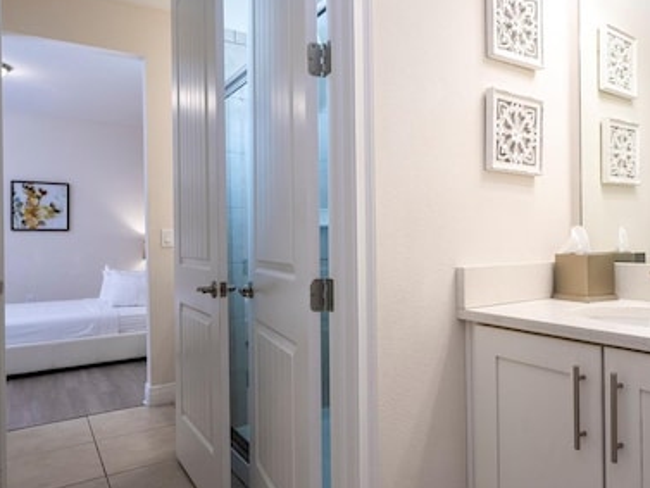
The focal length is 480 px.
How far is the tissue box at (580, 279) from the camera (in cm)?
153.7
